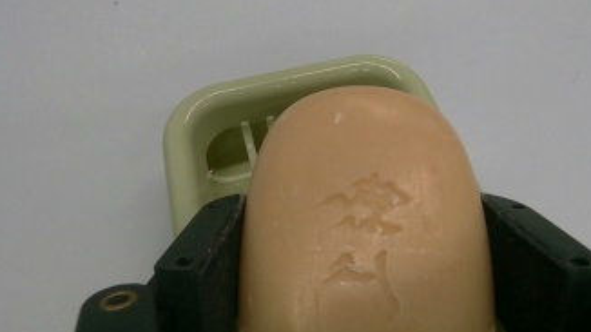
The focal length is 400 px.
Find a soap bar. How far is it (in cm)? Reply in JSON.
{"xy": [368, 314], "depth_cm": 6.9}
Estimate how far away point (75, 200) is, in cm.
14.2
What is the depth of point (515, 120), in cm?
16.0
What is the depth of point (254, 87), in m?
0.126
